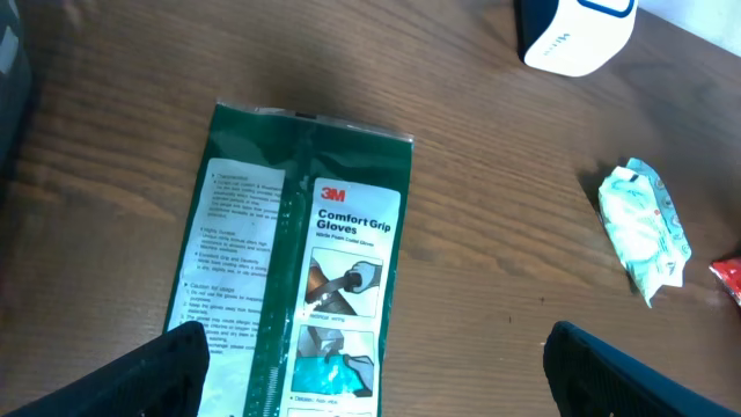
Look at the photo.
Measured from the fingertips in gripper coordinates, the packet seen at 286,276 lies 5.2 cm left, 6.6 cm down and 11.8 cm forward.
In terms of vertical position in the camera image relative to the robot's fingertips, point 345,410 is further down.
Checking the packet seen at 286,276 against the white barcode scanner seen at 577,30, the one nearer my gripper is the packet.
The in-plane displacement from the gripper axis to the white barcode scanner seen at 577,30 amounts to 18.1 cm right and 6.9 cm up.
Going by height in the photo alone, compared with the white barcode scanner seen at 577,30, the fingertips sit lower.
